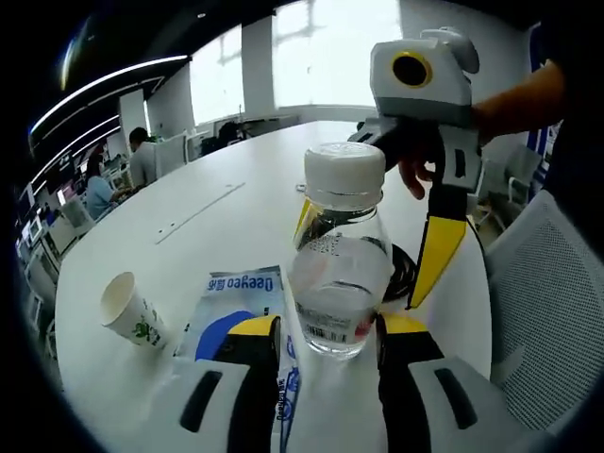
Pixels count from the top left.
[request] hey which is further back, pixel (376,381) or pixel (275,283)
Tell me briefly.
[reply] I'd go with pixel (275,283).
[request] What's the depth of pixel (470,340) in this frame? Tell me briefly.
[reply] It's roughly 15.4 cm from the lens.
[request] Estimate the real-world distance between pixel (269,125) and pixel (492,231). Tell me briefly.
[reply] 277.8 cm
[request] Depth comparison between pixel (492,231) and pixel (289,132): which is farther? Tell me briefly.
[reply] Pixel (492,231) lies farther out.
